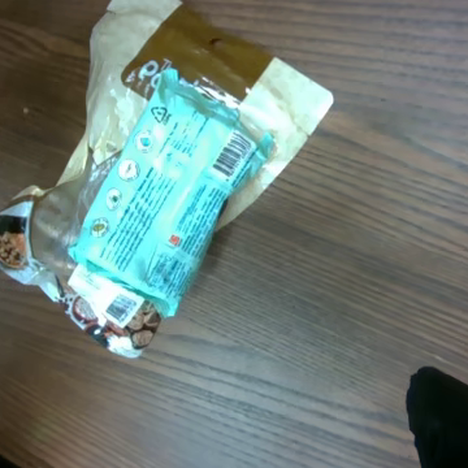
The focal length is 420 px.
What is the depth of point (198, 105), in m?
0.241
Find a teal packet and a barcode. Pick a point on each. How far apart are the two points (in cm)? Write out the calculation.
Teal packet: pixel (191, 156), depth ≈ 23.9 cm
Barcode: pixel (238, 148), depth ≈ 23.8 cm
Offset across the image ≈ 2.7 cm
Depth offset = 23.9 - 23.8 = 0.1 cm
Total distance = √(offset across the image² + depth offset²) = √(2.7² + 0.1²) = 2.7 cm
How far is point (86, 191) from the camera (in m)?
0.260
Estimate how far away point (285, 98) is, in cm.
25.1
